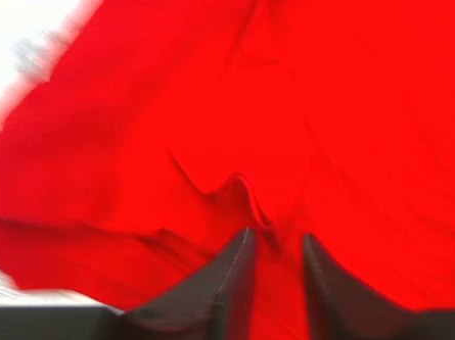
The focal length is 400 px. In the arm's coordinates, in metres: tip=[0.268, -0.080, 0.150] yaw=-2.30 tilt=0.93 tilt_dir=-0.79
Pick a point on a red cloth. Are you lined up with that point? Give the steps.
Red cloth: pixel (397, 101)
Spot straight below the gripper: (262, 226)
Offset right in the image: about 0.098 m
Offset up in the image: about 0.092 m
Image right, in the arm's axes = (cos(yaw), sin(yaw)) = (cos(-2.30), sin(-2.30)) = (-0.666, -0.746)
Image up, in the arm's axes = (-sin(yaw), cos(yaw)) = (0.746, -0.666)
Move = offset right * image right + offset up * image up = 0.098 * (-0.666, -0.746) + 0.092 * (0.746, -0.666) = (0.003, -0.134) m
New position = tip + move = (0.268, -0.080) + (0.003, -0.134) = (0.271, -0.214) m
Distance to move = sqrt(0.003^2 + (-0.134)^2) = 0.134 m
Lined up (within 0.02 m)? 0.134 >= 0.02, so no
